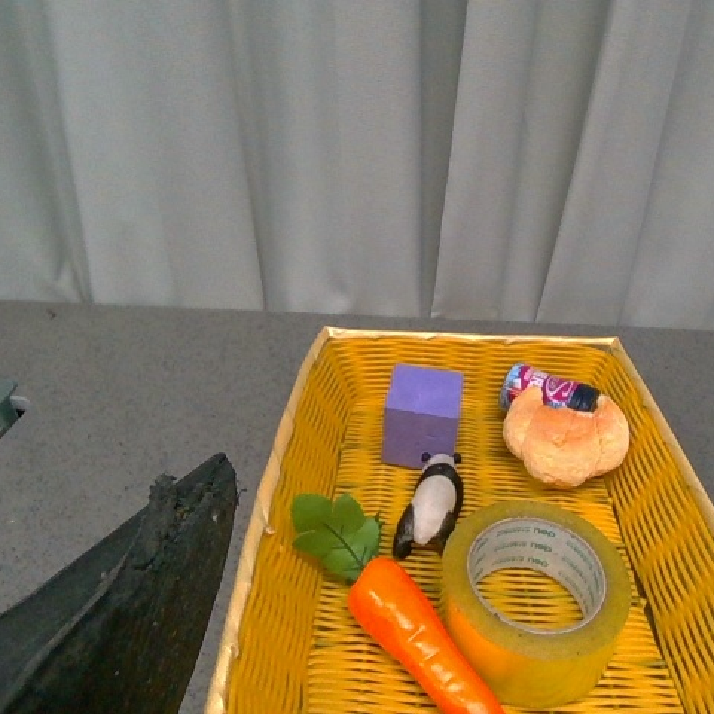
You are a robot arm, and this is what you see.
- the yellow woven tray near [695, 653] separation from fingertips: 12.8 in.
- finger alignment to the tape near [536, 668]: Right: 2.0 in, down: 8.9 in.
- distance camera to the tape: 12.2 in.
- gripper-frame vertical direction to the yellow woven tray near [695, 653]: Down.
